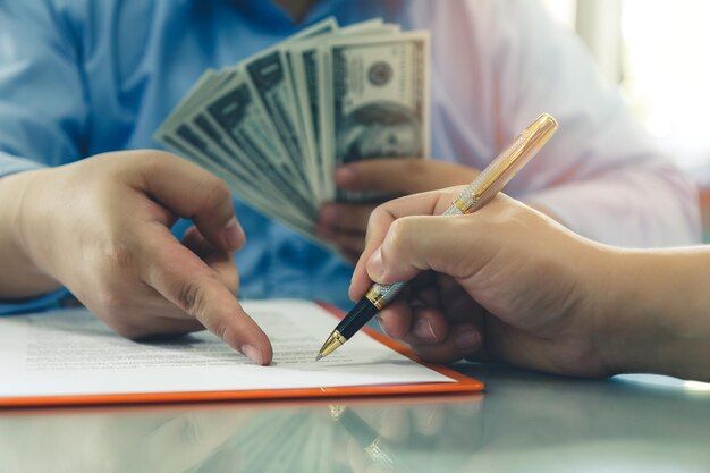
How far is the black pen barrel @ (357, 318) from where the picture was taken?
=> 52.7 cm.
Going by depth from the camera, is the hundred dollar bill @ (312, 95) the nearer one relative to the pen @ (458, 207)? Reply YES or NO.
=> NO.
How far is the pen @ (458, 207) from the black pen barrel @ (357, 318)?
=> 6.5 cm.
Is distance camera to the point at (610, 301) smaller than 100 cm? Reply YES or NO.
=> YES.
